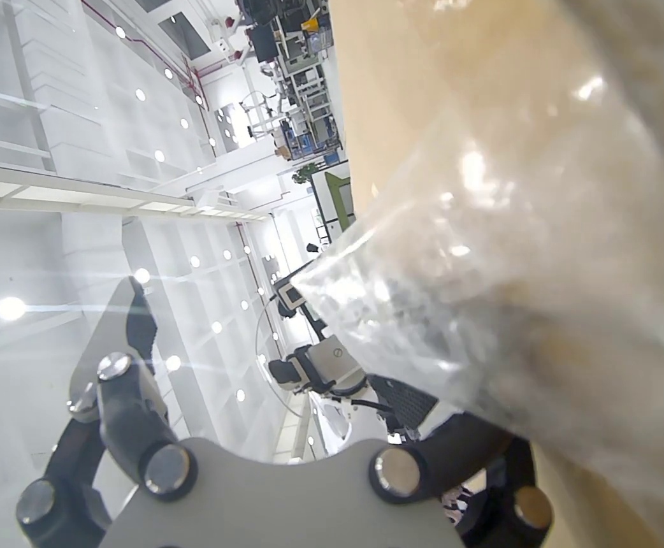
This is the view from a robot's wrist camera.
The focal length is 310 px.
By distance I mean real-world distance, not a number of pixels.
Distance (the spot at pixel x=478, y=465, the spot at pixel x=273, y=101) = 7478 mm
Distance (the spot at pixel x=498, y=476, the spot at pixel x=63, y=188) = 3817 mm
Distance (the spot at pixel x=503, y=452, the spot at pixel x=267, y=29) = 5223 mm
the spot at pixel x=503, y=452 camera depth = 80 mm
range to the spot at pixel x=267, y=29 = 3895 mm
